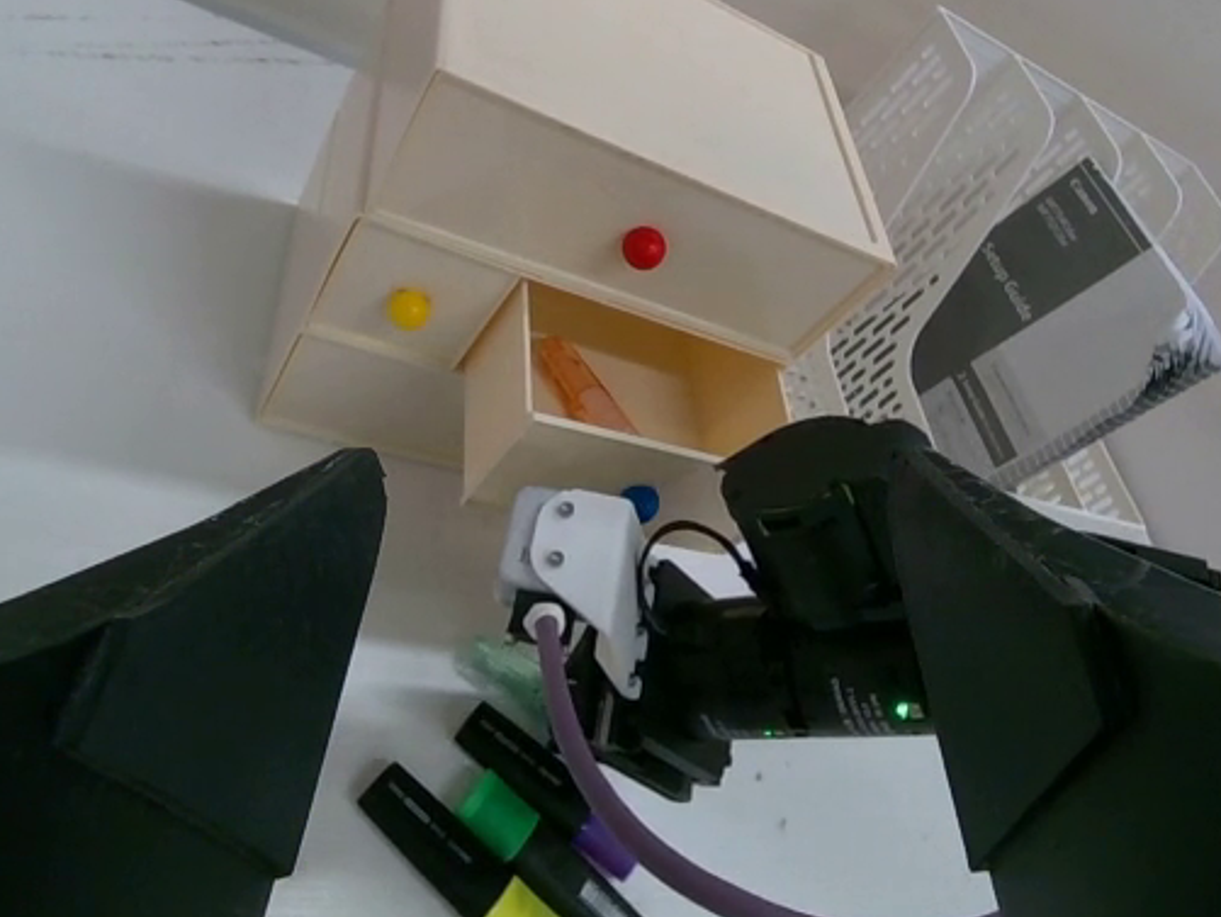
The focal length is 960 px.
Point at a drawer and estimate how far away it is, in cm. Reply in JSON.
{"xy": [699, 397], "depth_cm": 54.2}
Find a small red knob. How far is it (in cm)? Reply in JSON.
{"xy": [645, 246], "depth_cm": 40.7}
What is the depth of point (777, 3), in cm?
72.9
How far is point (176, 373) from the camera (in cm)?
47.6
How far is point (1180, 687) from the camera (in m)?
0.065
